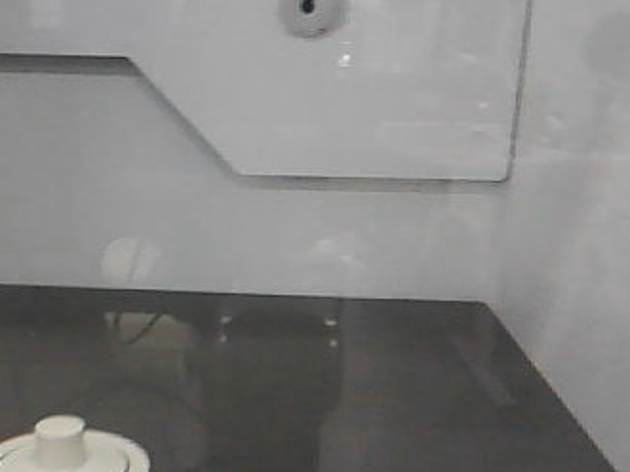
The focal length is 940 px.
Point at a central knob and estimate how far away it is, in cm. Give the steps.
Position in the image: (59, 450)
Edges: (60, 415), (60, 471)
Size in pixels = 471 - 415 = 56 px
True size ≈ 2.6 cm
Depth = focal length * true size / size in pixels = 940 * 2.6 / 56 = 43.6 cm
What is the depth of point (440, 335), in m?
0.882
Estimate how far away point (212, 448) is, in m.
0.646
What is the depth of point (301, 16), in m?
0.879
